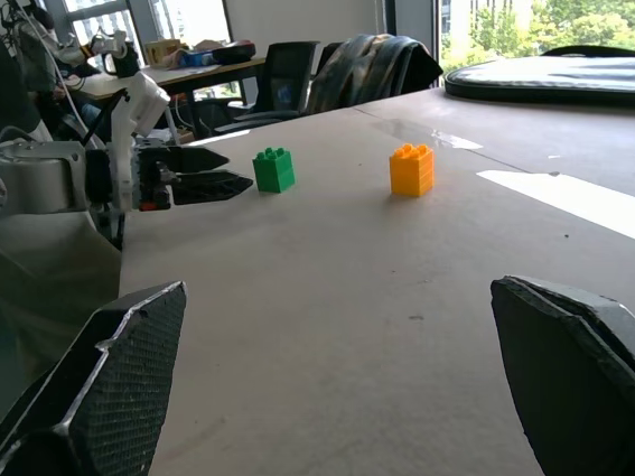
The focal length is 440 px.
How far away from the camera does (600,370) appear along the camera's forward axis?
0.065 meters

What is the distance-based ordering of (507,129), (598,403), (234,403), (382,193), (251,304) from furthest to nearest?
(507,129), (382,193), (251,304), (234,403), (598,403)

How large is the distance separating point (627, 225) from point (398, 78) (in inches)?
29.97

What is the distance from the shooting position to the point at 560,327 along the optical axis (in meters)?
0.074

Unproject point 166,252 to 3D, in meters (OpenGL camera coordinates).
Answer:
(-0.133, -0.013, -0.385)

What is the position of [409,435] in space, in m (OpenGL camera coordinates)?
(0.040, -0.087, -0.196)

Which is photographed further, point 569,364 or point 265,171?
point 265,171

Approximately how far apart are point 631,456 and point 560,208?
335 millimetres

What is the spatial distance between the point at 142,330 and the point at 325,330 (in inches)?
7.69

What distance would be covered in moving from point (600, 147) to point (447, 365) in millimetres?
355

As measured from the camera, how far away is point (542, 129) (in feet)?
1.771

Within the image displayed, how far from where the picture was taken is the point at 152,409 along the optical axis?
7.9cm

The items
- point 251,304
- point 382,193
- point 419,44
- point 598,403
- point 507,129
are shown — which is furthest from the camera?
point 419,44

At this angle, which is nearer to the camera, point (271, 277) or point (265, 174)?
point (271, 277)

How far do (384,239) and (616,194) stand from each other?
192 mm

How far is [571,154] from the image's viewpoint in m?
0.454

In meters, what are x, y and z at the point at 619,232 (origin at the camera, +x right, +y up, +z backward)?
(0.208, 0.004, -0.312)

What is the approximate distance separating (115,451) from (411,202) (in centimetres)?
36.7

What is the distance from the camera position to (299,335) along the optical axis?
26.5cm

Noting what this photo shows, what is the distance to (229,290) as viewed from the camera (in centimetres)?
31.9

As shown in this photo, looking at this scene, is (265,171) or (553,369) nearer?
(553,369)

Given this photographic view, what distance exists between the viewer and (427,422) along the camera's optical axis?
200 millimetres

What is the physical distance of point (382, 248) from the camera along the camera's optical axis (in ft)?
1.124
